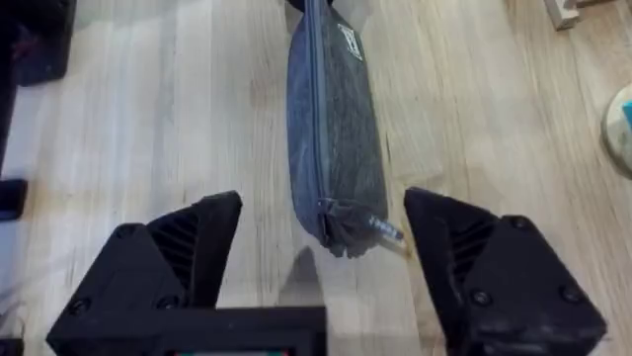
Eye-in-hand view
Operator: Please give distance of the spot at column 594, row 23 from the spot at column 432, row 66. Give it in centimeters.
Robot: approx. 15.4 centimeters
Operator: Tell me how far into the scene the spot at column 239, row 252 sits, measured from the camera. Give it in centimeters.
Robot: approx. 34.1 centimeters
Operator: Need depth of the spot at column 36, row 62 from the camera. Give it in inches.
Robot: approx. 17.8 inches
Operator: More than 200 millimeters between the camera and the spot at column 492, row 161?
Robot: yes
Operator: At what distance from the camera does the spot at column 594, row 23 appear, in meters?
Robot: approx. 0.340 meters
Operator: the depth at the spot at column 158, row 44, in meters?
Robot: approx. 0.437 meters
